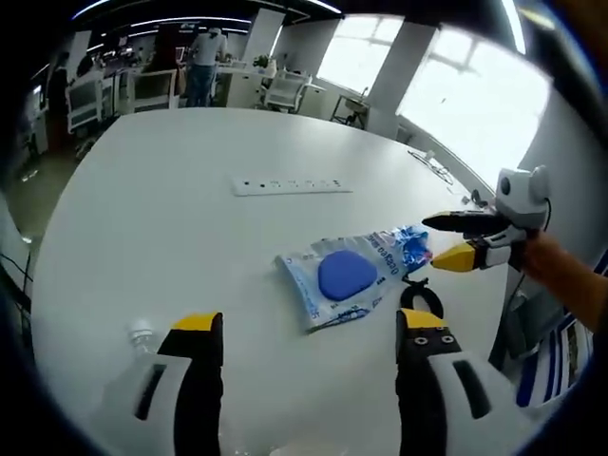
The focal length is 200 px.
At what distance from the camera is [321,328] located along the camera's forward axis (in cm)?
23.3

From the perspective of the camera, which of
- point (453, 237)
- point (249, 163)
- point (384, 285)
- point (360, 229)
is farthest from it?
point (453, 237)

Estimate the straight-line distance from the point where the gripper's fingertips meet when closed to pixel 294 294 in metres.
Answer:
0.138

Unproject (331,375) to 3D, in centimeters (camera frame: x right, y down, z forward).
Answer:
(2.5, 17.9, 18.8)

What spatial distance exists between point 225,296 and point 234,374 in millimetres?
97

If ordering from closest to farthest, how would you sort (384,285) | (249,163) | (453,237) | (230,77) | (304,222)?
(384,285), (304,222), (249,163), (453,237), (230,77)

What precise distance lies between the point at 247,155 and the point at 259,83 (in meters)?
2.802

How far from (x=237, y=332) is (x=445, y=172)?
5.868 ft

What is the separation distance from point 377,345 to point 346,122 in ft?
10.224

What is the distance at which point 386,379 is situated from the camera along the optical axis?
19.6 cm

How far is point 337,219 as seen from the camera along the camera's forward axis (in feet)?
1.303

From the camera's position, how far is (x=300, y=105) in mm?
2807

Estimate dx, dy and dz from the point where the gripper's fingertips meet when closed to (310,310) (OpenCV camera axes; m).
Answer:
(0.003, 0.052, 0.104)

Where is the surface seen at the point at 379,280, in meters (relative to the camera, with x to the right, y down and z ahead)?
(0.116, 0.091, 0.310)

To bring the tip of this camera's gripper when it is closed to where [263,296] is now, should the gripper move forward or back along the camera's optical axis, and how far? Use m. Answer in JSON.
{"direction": "forward", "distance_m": 0.113}

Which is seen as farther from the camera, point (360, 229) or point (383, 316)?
point (360, 229)

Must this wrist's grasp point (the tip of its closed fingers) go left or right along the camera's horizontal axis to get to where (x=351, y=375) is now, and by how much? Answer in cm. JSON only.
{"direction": "right", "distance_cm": 5.4}

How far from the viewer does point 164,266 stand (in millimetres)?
209

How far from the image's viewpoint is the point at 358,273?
0.303m

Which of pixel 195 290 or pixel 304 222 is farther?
pixel 304 222

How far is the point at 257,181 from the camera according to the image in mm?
397

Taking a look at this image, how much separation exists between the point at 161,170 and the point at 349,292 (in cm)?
43.0

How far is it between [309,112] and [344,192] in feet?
10.145

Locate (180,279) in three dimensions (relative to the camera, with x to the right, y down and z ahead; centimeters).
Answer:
(-16.5, 6.8, 20.8)

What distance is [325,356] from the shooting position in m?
0.205

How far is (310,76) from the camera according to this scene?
3.093 meters

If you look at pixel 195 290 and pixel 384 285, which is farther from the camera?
pixel 384 285
